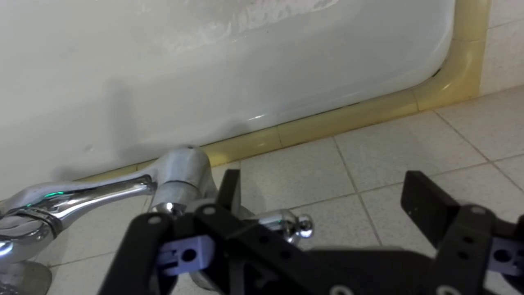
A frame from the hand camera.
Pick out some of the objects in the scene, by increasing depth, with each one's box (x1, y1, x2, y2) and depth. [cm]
- chrome faucet: [0, 146, 313, 265]; 18.5 cm
- white bathtub: [0, 0, 454, 198]; 32.0 cm

